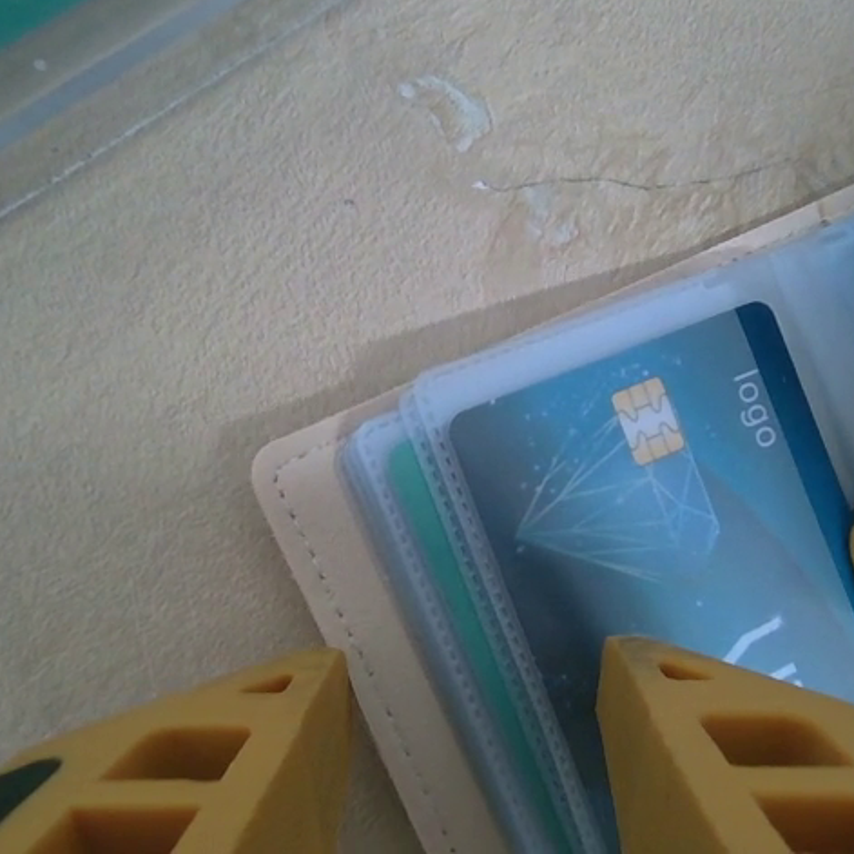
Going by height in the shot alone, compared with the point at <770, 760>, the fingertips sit higher.
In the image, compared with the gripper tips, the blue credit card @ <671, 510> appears higher.
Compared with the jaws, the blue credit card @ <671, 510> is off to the right.
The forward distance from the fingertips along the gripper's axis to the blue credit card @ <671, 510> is 14 mm.
